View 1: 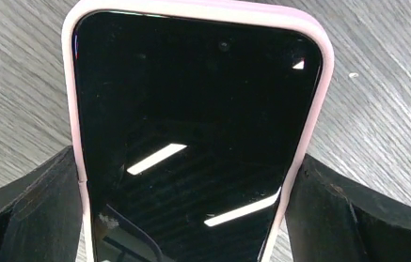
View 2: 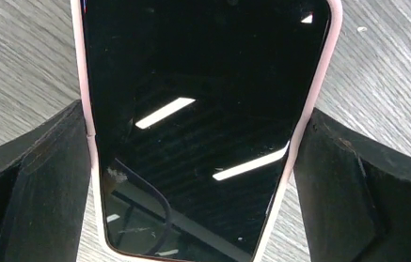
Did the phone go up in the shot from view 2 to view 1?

no

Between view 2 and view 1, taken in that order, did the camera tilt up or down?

up

